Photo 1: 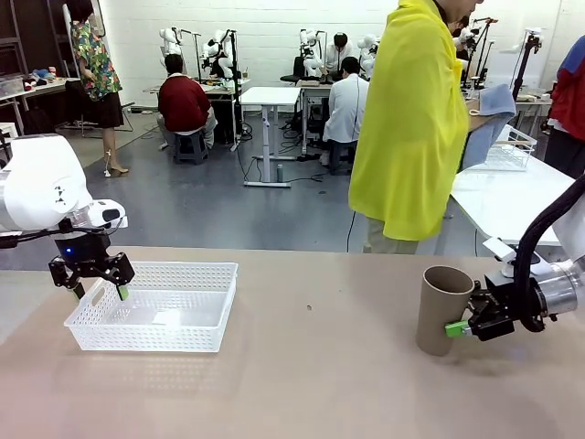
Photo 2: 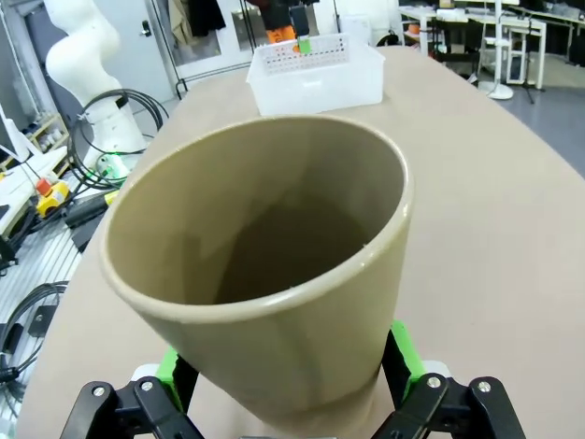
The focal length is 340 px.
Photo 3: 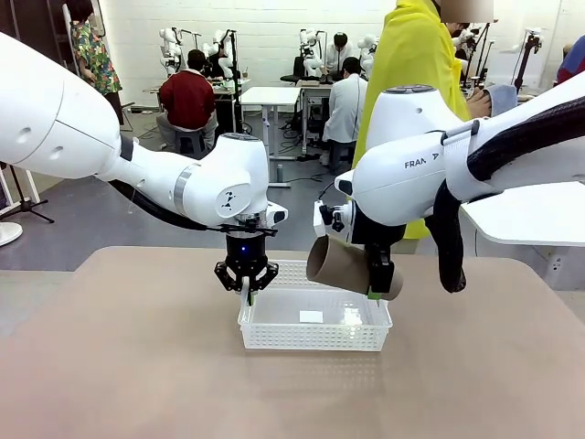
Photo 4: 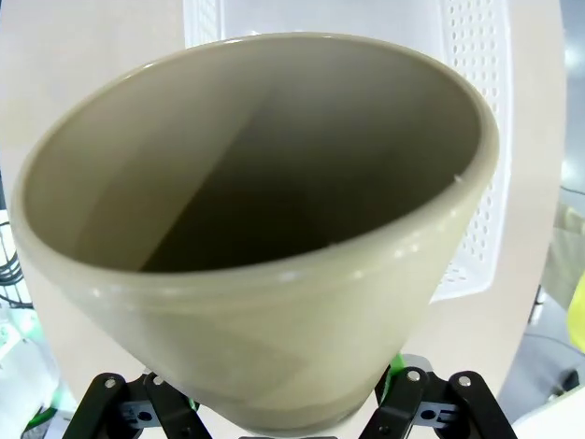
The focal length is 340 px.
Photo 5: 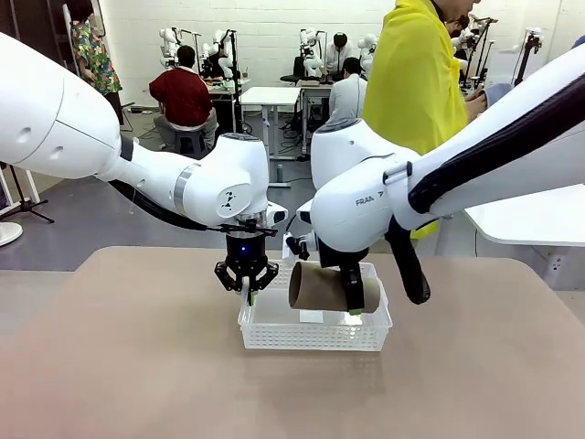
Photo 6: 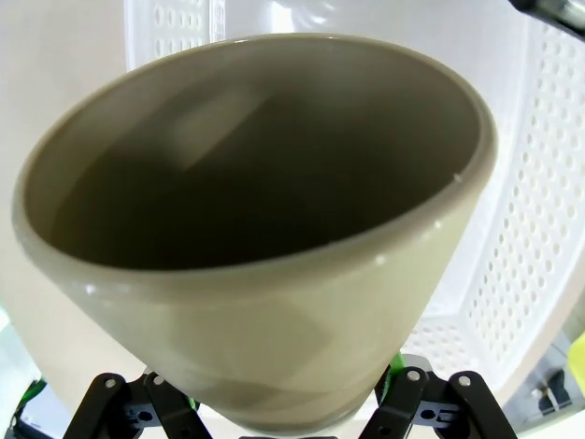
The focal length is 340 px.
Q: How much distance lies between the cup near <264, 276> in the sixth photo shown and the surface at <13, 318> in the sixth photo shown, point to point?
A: 0.35 m.
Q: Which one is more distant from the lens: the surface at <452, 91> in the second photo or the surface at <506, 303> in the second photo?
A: The surface at <452, 91> in the second photo.
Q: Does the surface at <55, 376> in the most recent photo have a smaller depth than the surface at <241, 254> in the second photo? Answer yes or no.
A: No.
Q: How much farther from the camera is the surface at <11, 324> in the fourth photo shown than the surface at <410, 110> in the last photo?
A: 0.32 m.
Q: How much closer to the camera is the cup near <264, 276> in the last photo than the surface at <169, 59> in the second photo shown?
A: 3.47 m.
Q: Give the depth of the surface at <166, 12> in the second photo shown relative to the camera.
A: 3.13 m.
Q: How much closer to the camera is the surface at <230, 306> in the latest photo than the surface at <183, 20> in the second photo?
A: 3.08 m.
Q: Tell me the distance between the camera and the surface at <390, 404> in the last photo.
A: 0.09 m.
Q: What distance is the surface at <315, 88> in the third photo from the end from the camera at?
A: 0.11 m.
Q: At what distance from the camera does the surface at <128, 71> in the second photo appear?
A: 3.50 m.
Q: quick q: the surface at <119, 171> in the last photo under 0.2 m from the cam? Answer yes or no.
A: Yes.
